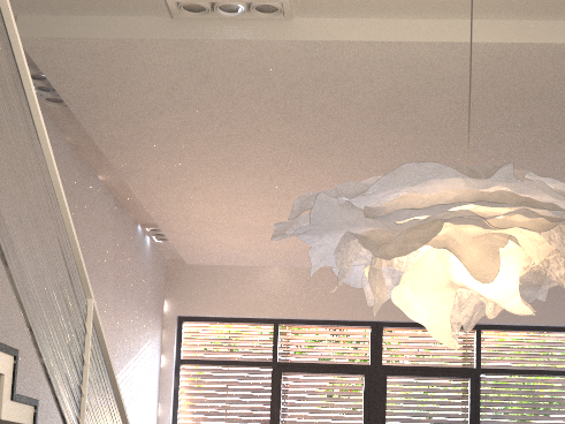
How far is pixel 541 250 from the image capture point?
2900 mm

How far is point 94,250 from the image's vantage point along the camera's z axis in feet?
28.1

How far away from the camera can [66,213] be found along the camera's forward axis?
4.44 meters

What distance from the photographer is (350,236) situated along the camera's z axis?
2872 mm

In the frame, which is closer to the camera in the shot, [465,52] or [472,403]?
[465,52]

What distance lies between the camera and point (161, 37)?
5714 mm

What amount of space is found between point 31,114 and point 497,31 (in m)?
2.70

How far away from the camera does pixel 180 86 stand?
20.9ft

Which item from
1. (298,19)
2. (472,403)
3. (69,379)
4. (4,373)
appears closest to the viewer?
(4,373)

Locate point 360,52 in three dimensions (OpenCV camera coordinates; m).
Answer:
(0.43, -0.87, 5.77)

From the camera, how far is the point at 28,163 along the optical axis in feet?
13.0

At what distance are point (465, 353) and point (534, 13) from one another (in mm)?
6449

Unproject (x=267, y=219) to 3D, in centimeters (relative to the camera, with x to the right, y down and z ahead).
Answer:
(-13, 7, 931)

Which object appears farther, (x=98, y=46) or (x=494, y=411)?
(x=494, y=411)

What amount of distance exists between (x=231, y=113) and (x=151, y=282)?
175 inches

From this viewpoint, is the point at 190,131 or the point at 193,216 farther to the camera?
the point at 193,216

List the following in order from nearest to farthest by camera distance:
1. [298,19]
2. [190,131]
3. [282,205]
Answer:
[298,19] < [190,131] < [282,205]

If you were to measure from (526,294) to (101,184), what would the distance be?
5954mm

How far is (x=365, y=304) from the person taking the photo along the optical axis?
1141 cm

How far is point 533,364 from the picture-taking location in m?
11.3

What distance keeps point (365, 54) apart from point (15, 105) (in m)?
2.48

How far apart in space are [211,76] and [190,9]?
0.65 metres

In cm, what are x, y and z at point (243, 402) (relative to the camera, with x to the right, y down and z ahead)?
(-44, 215, 1138)
